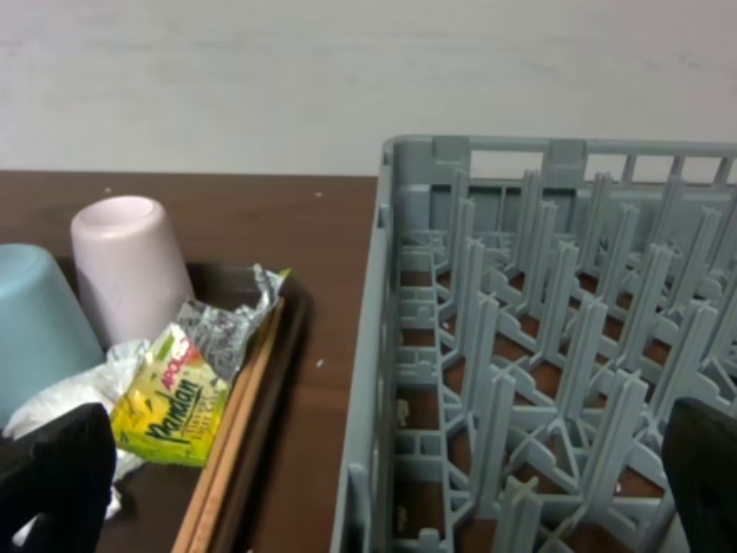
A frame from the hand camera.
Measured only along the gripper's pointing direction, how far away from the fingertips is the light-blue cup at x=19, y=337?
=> ~16.4 cm
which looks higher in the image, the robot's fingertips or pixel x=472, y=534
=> the robot's fingertips
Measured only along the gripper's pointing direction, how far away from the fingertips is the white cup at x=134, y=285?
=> ~22.3 cm
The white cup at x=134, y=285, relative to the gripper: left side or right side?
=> left
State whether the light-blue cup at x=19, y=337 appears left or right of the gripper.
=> left
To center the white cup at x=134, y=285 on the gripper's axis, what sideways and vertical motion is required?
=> 15.9 cm left and 8.9 cm down
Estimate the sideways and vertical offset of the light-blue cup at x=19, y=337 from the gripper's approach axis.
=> 19.4 cm left and 8.8 cm down
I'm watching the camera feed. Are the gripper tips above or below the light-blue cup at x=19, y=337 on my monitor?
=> below
